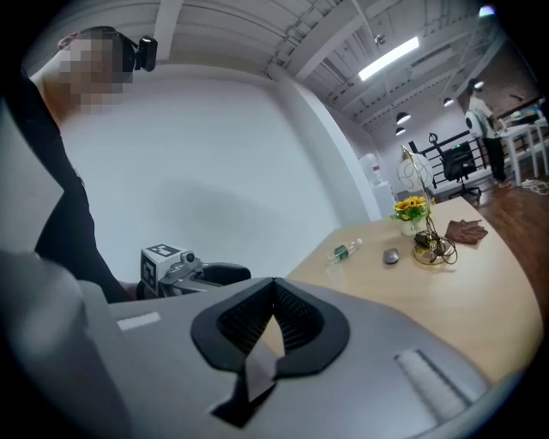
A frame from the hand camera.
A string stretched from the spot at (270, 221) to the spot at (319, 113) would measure 132.7 cm.
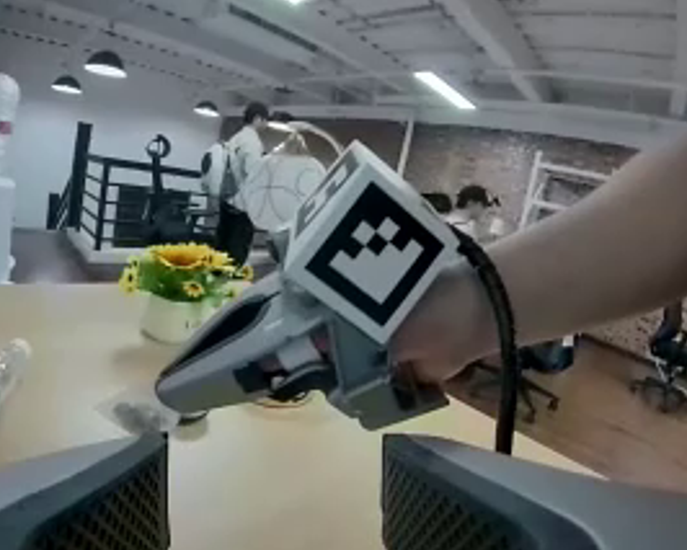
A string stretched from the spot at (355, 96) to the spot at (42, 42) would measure 447.1 cm.
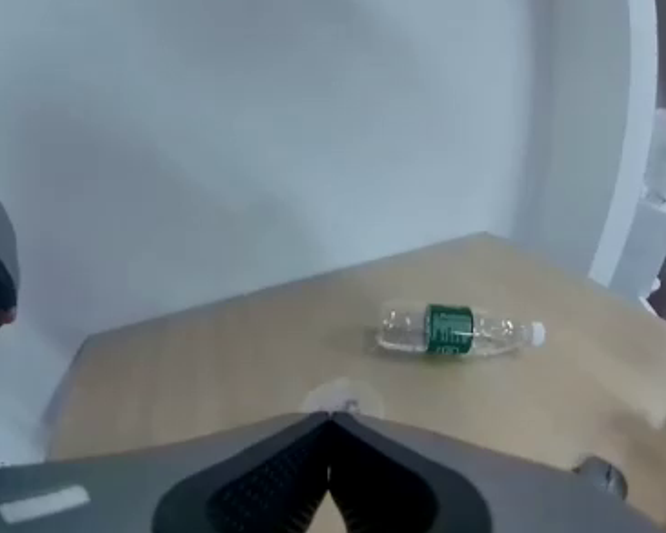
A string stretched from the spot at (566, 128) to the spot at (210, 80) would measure 96.3 cm.
